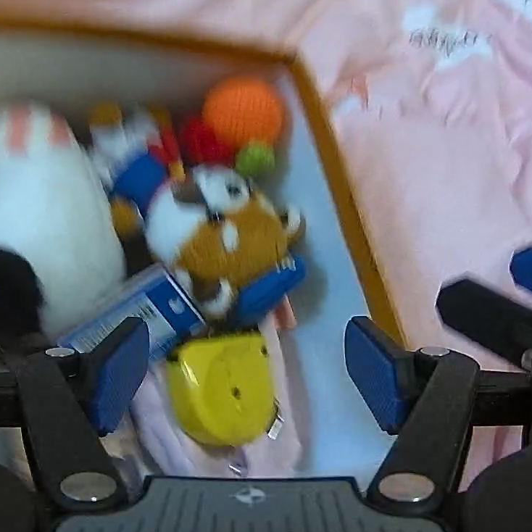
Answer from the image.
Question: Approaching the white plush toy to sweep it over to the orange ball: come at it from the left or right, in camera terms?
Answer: Left.

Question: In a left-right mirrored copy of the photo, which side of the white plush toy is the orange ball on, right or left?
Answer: Left.

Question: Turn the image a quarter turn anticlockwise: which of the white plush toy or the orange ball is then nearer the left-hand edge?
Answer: The orange ball.

